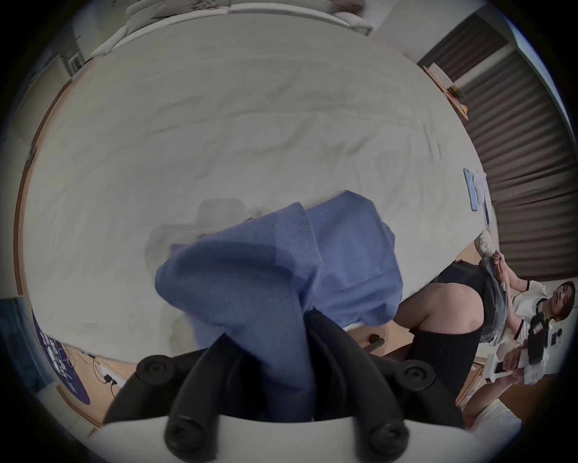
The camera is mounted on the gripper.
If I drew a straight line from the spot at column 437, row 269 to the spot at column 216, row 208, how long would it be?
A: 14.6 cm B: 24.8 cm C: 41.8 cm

C: 41.8 cm

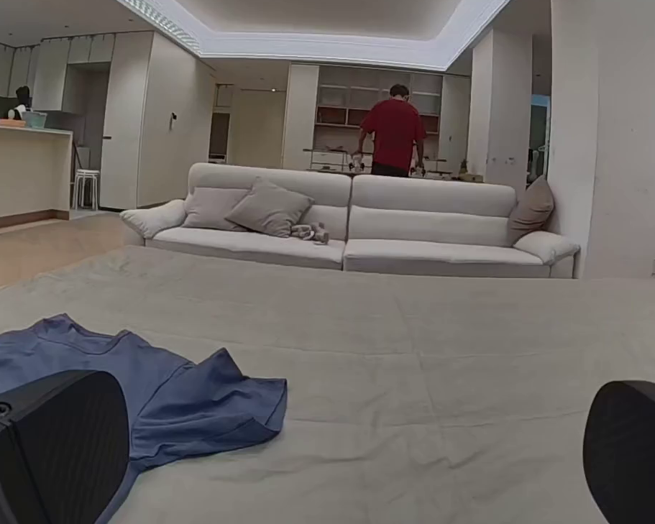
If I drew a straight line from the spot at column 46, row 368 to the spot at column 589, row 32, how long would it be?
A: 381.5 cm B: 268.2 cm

B: 268.2 cm

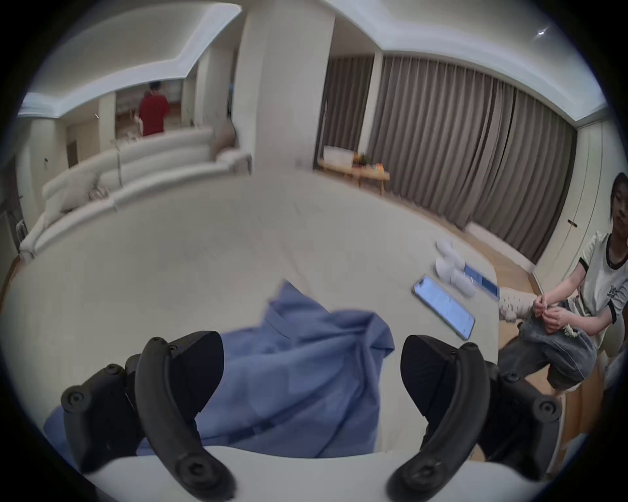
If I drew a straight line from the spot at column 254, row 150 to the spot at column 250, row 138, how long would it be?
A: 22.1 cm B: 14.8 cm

B: 14.8 cm

